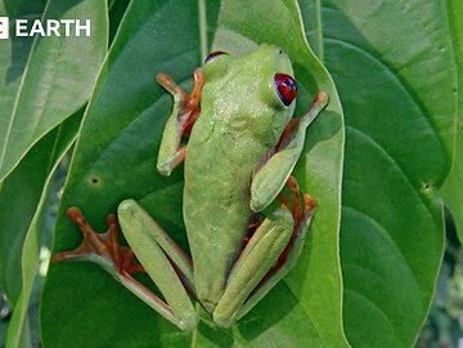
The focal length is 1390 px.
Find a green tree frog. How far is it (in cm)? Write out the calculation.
Pixel: (217, 192)
Edge pixels: (163, 316), (282, 50)
Span in pixels = √((282 − 163)² + (316 − 50)²) = 291 px
Physical span ≈ 5.9 cm
Depth = focal length × physical span ÷ span in pixels = 1390 × 5.9 ÷ 291 = 28.2 cm
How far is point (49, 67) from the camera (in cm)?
28.5
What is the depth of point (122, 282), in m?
0.280
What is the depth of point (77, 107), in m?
0.274
